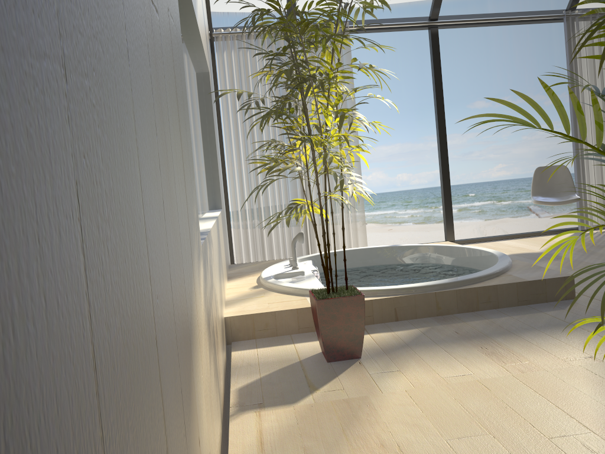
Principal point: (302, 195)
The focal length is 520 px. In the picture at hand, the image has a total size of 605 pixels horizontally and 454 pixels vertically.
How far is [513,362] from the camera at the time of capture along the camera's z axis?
1.96m

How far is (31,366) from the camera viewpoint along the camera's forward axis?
11.0 inches

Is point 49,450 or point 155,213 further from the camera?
point 155,213

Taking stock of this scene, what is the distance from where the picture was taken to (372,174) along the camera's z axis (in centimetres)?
1527

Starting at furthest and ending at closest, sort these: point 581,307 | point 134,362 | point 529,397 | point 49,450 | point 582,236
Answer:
point 581,307, point 529,397, point 582,236, point 134,362, point 49,450

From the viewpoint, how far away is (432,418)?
1.58 metres

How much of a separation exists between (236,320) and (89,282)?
220 cm

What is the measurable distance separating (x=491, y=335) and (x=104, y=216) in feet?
7.10

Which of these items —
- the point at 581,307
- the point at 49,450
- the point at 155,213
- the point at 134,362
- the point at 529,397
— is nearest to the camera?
the point at 49,450

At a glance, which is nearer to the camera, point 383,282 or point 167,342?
point 167,342

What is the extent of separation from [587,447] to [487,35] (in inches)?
596

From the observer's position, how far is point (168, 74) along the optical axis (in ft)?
3.49

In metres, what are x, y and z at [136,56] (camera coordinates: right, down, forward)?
(-0.22, -0.19, 0.71)

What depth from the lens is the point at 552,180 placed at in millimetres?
4729

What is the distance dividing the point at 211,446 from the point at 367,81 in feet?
47.9

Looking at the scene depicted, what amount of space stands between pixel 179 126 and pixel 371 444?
101 centimetres

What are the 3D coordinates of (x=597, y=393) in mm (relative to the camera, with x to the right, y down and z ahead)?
(927, 623, 1643)

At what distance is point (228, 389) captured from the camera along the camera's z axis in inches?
91.6

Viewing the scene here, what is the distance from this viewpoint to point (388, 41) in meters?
15.1

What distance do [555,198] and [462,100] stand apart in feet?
36.0

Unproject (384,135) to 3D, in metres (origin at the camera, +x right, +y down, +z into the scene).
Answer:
(2.40, -1.76, 15.23)

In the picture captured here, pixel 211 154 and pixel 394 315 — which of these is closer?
pixel 394 315

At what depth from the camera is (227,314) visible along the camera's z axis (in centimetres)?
257
